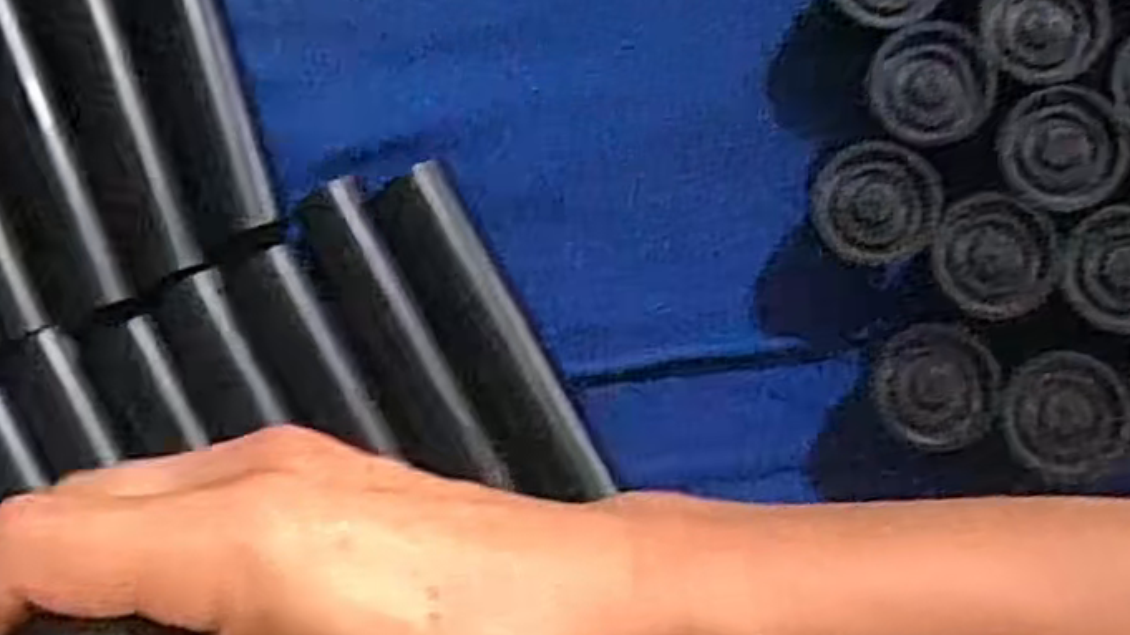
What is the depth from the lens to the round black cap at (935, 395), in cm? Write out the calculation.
Edges: (869, 387), (1000, 387)
Physical size across the line of sight ≈ 3.7 cm
Size in pixels = 1000 - 869 = 131 px
Focal length ≈ 1040 px
Depth = focal length × physical size / size in pixels = 1040 × 3.7 / 131 = 29.4 cm
